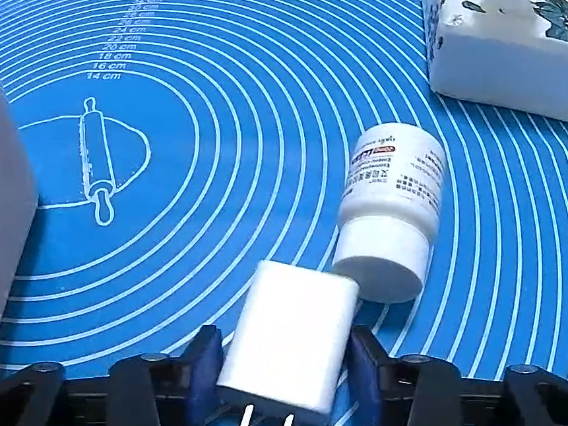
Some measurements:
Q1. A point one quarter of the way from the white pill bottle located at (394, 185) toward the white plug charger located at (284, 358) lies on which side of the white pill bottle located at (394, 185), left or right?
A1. left

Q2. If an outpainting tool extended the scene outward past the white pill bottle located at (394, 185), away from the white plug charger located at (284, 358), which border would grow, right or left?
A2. right

